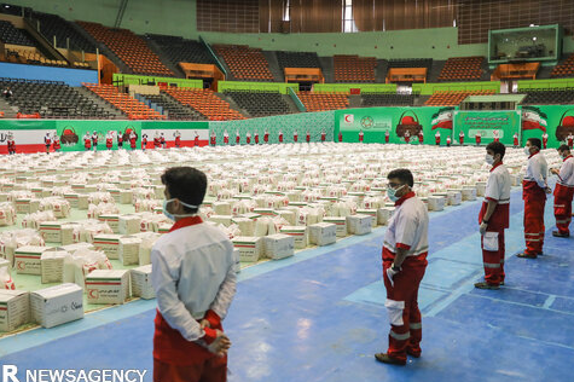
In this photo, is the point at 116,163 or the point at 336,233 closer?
the point at 336,233

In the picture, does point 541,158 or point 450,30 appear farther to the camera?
point 450,30

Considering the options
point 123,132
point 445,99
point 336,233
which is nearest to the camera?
point 336,233

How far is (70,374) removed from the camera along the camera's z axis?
339 centimetres

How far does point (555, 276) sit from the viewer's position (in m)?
5.72

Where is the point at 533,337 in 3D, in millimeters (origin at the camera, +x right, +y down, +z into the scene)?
(2045, 1217, 4010)

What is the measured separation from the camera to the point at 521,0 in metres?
38.1

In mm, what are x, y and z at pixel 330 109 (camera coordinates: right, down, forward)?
(3420, -6394, 37803)

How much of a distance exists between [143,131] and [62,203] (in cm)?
1863

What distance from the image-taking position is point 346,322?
4311 millimetres

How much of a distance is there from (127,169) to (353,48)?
33.4m

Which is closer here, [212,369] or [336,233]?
[212,369]

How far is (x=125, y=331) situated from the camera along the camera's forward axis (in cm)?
408

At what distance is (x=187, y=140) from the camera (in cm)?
2910

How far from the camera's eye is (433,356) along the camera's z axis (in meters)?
3.72

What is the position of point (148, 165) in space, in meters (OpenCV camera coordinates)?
(-4.56, -0.86, 15.99)

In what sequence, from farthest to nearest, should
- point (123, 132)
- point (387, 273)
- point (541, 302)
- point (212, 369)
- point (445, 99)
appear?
point (445, 99) > point (123, 132) > point (541, 302) > point (387, 273) > point (212, 369)

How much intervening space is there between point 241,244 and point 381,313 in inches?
89.0

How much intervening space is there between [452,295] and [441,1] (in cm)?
4156

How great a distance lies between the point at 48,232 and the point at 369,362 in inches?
204

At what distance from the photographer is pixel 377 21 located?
142ft

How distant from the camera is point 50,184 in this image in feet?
35.6

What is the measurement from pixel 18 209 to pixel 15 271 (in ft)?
12.3
